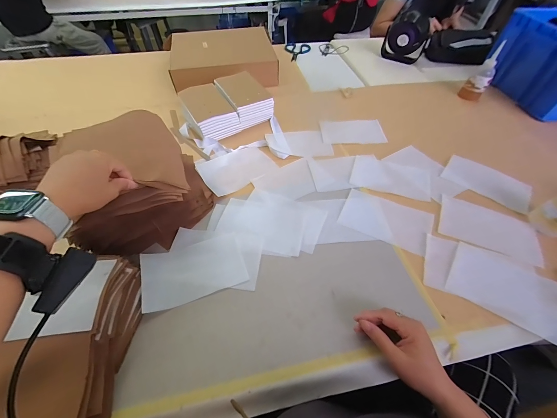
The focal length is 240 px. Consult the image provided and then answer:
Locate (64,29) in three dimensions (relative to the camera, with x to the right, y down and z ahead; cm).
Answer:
(-144.8, -121.2, 165.5)

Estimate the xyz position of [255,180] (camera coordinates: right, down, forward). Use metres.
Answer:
(-0.057, -0.069, 0.601)

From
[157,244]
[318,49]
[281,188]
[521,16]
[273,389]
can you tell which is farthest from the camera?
[318,49]

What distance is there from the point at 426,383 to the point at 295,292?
0.21m

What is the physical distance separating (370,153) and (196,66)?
65.9cm

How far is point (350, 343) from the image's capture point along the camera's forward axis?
14.77 inches

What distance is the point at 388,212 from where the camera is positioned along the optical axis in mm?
525

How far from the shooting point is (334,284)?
0.44 metres

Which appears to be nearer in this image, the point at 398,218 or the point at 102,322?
the point at 102,322

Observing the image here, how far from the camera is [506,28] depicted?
0.82 meters

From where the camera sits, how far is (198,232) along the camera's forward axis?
50.1cm

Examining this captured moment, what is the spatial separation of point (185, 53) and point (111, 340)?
89.1 centimetres

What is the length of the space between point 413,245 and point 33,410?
624mm

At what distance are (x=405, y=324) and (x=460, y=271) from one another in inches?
7.98

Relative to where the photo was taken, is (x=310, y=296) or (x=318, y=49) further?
(x=318, y=49)

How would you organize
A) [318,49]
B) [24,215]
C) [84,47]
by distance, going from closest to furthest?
[24,215]
[318,49]
[84,47]

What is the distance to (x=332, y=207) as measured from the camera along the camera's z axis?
0.54 meters

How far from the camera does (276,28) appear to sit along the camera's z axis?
210.2 cm

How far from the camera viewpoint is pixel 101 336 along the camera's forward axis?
33.9 cm

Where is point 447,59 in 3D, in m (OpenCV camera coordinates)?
(0.660, -0.583, 0.957)

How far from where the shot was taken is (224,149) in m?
0.65

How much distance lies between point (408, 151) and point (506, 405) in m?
0.53

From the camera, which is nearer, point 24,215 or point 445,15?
point 24,215
